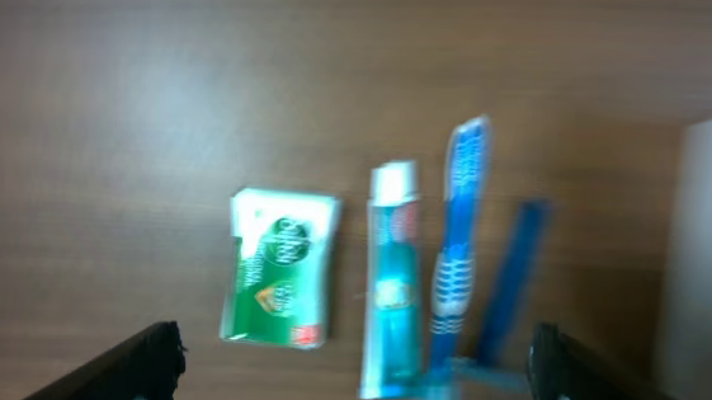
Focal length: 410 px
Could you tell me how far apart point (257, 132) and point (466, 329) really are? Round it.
7 in
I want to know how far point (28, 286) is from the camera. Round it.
11 in
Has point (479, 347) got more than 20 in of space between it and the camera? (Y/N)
N
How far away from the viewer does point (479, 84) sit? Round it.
10 in
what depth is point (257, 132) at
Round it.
10 in
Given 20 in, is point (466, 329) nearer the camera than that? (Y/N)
Y
